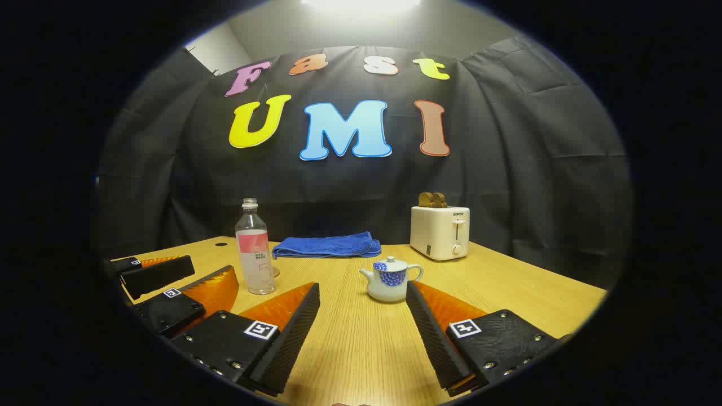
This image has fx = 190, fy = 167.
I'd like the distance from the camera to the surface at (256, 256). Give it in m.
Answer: Approximately 0.262 meters
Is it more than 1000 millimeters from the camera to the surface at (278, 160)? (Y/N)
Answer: N
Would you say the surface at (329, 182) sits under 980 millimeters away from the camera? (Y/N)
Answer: Y
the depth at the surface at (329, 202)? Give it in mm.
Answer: Approximately 670 millimeters
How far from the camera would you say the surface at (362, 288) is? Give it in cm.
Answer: Approximately 33.4 centimeters
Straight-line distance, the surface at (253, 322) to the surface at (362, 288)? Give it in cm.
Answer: Approximately 29.9 centimeters
